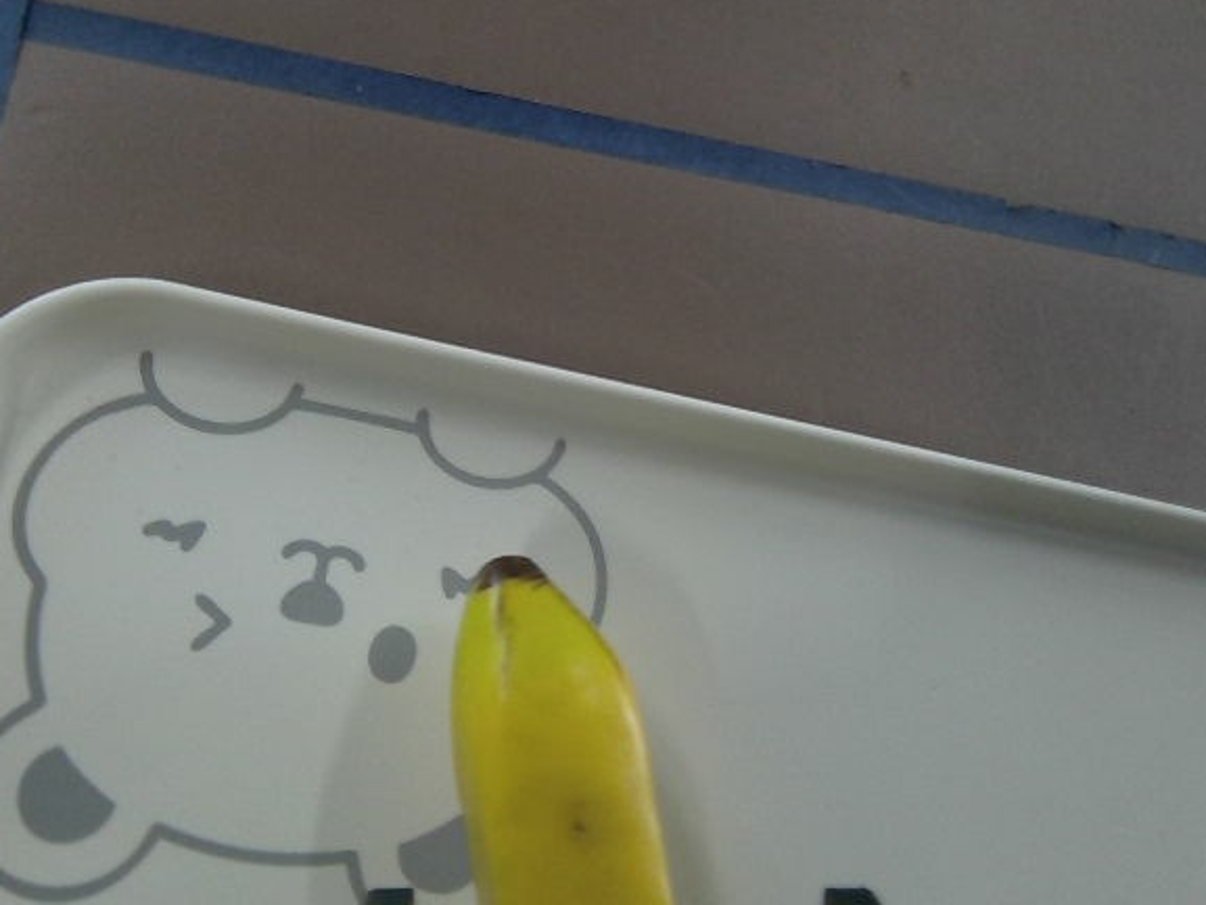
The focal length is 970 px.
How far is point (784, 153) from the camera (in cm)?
23.2
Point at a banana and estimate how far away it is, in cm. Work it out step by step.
Pixel: (544, 717)
Edges: (454, 753), (641, 720)
Size in pixels = √((641 − 454)² + (753 − 720)²) = 190 px
Real size ≈ 3.2 cm
Depth = focal length × real size / size in pixels = 970 × 3.2 / 190 = 16.3 cm
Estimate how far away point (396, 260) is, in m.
0.207
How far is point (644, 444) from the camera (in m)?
0.207
